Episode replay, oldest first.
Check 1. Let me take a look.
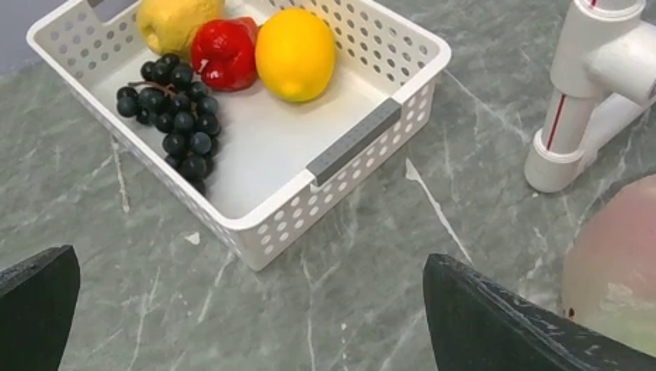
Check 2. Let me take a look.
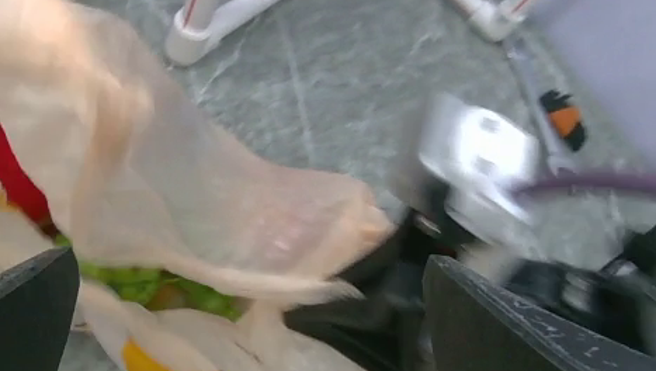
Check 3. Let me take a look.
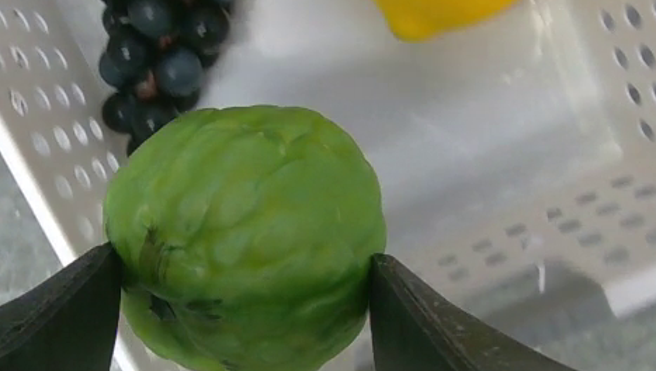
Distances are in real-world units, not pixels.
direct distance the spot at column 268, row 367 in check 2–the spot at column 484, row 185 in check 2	17.9 centimeters
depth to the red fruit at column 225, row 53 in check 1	50.6 centimeters
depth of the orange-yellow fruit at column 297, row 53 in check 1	49.1 centimeters
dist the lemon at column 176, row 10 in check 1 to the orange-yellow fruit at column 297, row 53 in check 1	12.1 centimeters
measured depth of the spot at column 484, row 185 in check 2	21.3 centimeters
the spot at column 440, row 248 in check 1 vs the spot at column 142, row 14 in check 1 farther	The spot at column 142, row 14 in check 1
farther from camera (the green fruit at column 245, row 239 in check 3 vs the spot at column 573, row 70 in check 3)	The spot at column 573, row 70 in check 3
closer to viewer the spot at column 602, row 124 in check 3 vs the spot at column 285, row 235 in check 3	The spot at column 285, row 235 in check 3
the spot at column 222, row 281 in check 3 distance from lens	12.4 centimeters
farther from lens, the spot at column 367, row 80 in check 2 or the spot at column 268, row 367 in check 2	The spot at column 367, row 80 in check 2
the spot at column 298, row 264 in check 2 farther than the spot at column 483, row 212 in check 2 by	16.1 centimeters
